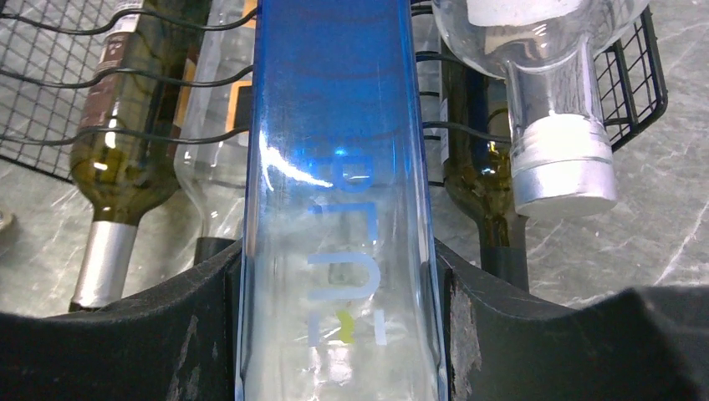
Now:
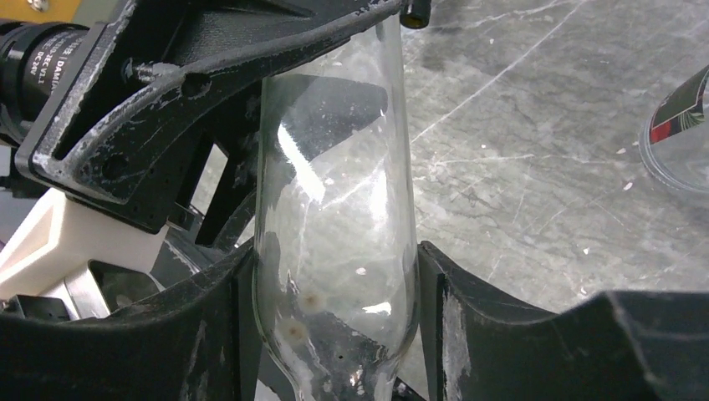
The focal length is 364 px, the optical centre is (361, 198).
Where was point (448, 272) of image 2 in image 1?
on the gripper
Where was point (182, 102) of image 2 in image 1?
out of view
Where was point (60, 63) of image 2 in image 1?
out of view
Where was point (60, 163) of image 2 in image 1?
out of view
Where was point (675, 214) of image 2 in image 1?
out of view
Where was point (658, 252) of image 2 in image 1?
out of view
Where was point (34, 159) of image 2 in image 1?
out of view
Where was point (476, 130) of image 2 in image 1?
out of view
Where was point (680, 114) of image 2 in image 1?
out of view
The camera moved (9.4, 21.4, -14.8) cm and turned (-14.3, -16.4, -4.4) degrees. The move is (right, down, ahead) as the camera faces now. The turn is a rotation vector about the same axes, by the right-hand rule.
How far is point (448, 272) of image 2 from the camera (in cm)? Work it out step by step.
Match in image 1: it moves with the camera, so can't triangulate
Depth: about 9.9 cm
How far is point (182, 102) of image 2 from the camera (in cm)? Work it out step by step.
Match in image 1: out of view, so can't triangulate
Depth: about 11.0 cm
